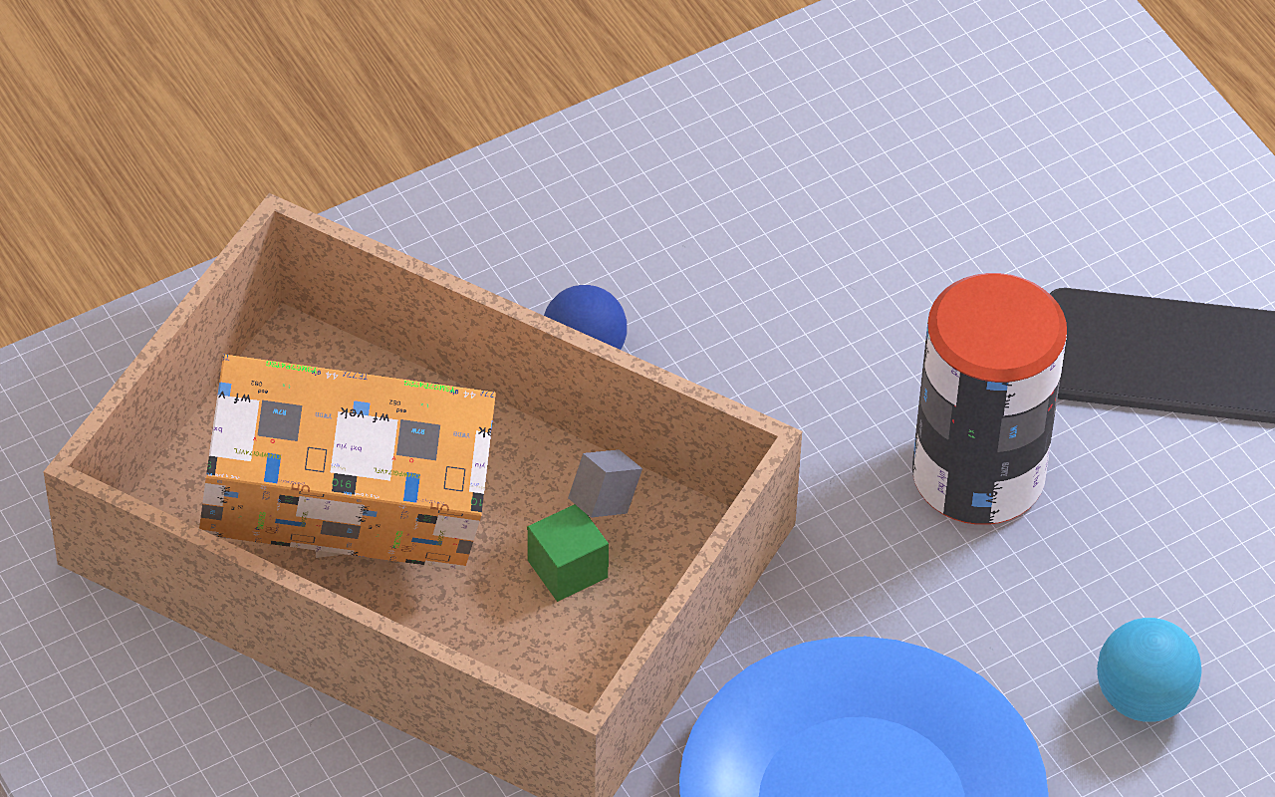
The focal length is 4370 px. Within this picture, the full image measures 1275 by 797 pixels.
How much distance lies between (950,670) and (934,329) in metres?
0.162

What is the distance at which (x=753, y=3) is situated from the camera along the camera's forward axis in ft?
10.639

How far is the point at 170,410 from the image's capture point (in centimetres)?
214.9

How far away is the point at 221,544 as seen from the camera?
203.8cm

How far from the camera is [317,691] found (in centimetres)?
207.9

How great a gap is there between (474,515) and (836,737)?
20.3 centimetres

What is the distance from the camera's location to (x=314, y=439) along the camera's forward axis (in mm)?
2025

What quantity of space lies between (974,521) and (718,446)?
13.3cm

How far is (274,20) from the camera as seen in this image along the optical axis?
322.5 cm

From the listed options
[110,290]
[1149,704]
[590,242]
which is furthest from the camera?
[110,290]

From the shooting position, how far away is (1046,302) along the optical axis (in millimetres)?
2075

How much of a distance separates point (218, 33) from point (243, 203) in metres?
0.167

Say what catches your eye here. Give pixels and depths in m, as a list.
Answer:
- ball (1148,669): 2.040 m
- box (347,462): 2.023 m

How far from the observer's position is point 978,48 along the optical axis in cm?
234.0

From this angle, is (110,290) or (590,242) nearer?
(590,242)

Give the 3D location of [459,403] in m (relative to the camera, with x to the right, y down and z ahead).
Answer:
(-0.083, 0.003, 2.041)

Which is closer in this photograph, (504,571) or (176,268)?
(504,571)

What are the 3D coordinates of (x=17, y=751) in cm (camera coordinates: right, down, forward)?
(-29.2, 16.6, 205.5)
